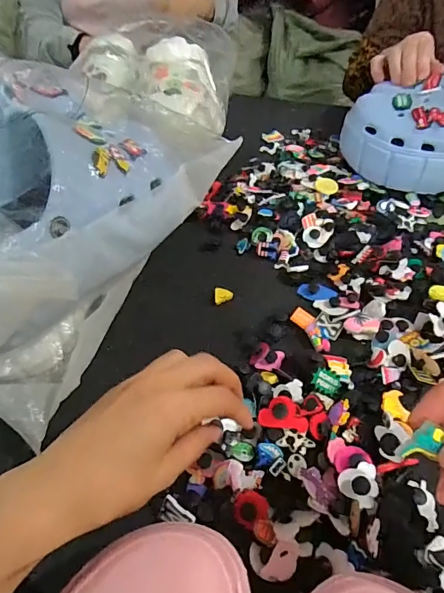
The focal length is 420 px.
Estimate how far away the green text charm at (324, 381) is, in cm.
34.1
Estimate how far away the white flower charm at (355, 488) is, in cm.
28.0
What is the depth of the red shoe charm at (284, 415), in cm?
31.6
